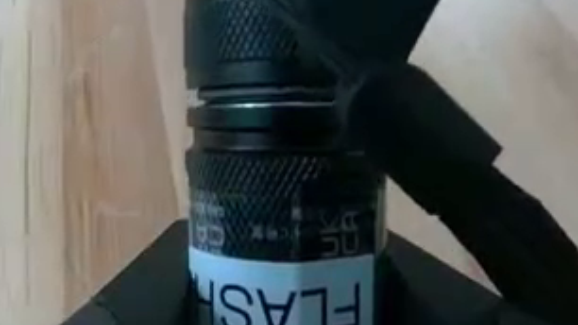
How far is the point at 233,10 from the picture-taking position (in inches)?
2.78

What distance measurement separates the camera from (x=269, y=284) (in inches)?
2.90

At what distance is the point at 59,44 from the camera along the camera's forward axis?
185mm

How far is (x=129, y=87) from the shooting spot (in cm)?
18.2

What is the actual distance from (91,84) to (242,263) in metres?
0.123

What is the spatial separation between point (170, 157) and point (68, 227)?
36mm

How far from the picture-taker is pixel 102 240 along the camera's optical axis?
148 mm

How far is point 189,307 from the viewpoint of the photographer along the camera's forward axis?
7.7 centimetres

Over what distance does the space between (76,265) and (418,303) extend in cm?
9.4

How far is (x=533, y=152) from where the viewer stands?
0.706 feet

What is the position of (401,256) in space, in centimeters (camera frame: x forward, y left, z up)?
(9.1, -1.6, -1.3)

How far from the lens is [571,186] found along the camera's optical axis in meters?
0.210

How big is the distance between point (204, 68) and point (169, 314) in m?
0.029

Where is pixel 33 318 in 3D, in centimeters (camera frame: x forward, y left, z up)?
(13.2, 5.7, -3.5)

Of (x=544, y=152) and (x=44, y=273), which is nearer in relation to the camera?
(x=44, y=273)

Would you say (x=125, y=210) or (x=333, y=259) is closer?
(x=333, y=259)

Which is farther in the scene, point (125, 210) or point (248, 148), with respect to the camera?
point (125, 210)
